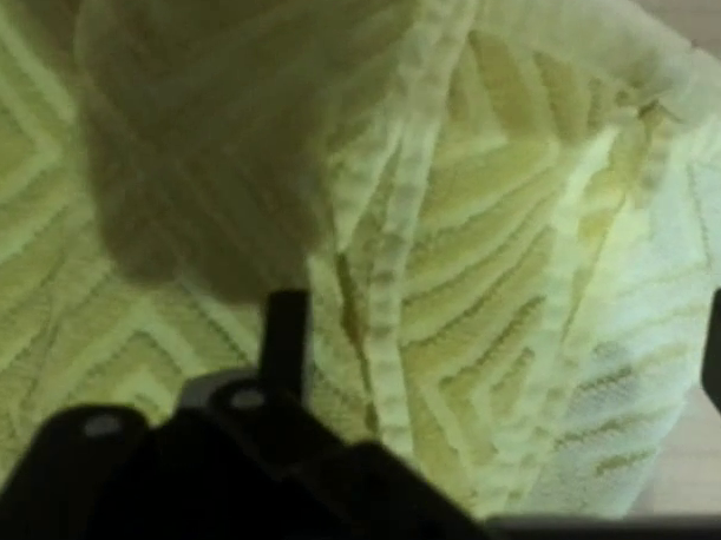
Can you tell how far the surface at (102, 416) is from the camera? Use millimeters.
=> 111 millimeters.
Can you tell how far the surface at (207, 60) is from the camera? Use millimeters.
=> 163 millimeters.
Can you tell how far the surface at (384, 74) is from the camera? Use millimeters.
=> 171 millimeters.
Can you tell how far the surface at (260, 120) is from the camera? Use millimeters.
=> 165 millimeters.
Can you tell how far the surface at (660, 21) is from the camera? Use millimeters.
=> 204 millimeters.
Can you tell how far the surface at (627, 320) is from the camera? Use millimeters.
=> 206 millimeters.
